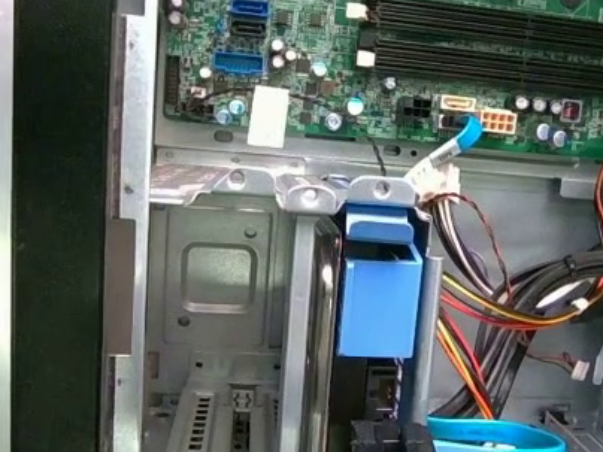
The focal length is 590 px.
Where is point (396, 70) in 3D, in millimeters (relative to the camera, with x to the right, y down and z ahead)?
(46, -75, 280)

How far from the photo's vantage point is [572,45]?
28.6 centimetres

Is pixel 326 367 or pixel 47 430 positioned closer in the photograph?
pixel 47 430

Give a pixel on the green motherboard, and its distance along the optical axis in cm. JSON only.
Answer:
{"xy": [467, 21], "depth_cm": 28.0}

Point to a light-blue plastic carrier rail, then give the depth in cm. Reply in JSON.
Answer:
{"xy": [378, 302], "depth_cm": 15.5}

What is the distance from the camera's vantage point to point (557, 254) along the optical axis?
1.045 feet

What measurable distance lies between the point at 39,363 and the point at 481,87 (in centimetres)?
23.6

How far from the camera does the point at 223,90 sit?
27.9 cm

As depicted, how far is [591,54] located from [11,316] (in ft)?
0.926

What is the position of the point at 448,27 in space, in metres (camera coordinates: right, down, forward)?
(0.072, -0.096, 0.281)

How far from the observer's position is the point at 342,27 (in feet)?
0.921

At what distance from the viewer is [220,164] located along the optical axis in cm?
29.3

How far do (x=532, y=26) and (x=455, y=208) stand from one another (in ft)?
0.323

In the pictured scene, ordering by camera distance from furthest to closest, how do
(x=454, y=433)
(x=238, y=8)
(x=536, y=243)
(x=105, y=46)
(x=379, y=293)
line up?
(x=536, y=243) → (x=238, y=8) → (x=454, y=433) → (x=379, y=293) → (x=105, y=46)

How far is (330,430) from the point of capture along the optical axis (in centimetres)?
16.5

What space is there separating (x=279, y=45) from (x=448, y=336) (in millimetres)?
151

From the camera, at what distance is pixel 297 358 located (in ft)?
0.525

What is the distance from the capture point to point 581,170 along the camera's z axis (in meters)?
0.310

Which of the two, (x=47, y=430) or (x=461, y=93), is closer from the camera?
(x=47, y=430)
